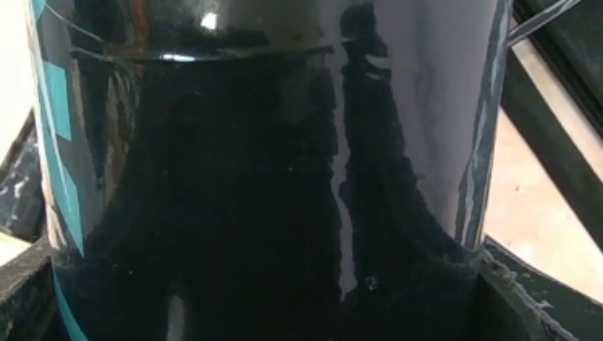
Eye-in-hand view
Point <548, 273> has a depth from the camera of 32 cm.
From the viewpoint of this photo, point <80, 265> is 9 cm away.
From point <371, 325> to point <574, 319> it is 3 cm.
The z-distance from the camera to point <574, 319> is 9 cm.
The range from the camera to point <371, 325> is 9 cm.
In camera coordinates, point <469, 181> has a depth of 9 cm.
